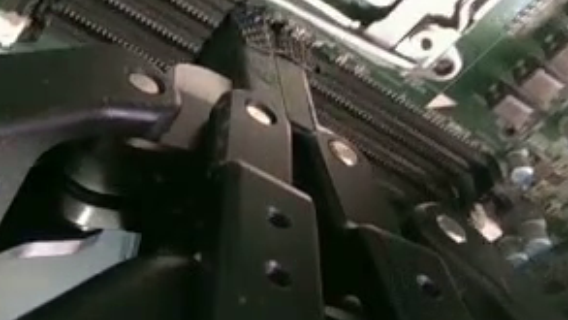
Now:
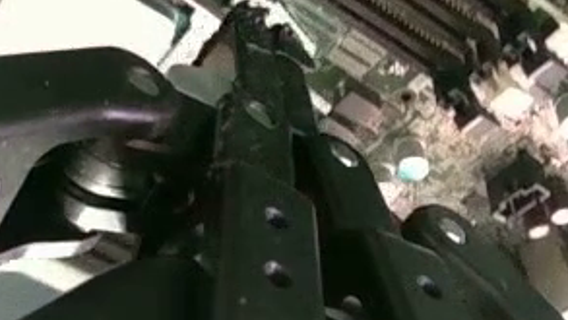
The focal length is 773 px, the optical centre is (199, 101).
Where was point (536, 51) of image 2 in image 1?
out of view
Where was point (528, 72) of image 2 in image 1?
out of view
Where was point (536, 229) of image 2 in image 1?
out of view
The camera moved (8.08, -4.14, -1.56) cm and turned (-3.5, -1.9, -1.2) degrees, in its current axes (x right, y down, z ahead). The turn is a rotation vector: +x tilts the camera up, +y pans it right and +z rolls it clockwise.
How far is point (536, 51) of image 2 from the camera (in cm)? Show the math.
Same point in image 1: out of view, so can't triangulate
Depth by eye ≈ 16.6 cm
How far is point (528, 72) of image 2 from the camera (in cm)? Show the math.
Same point in image 1: out of view, so can't triangulate
Depth by eye ≈ 16.4 cm
